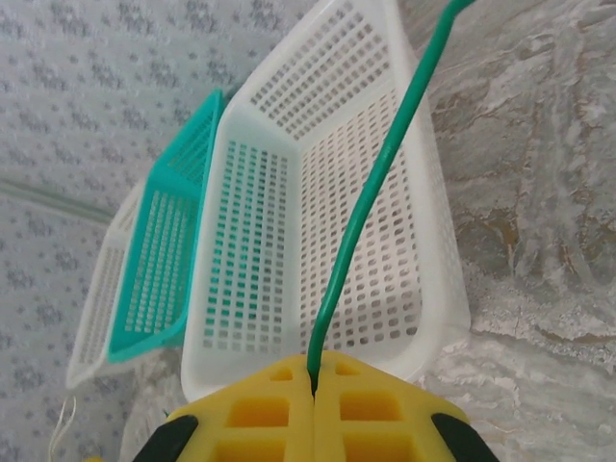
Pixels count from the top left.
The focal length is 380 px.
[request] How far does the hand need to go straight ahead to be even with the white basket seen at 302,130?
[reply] Roughly 16.2 in.
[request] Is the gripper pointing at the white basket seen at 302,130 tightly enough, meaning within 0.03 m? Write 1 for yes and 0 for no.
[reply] 1
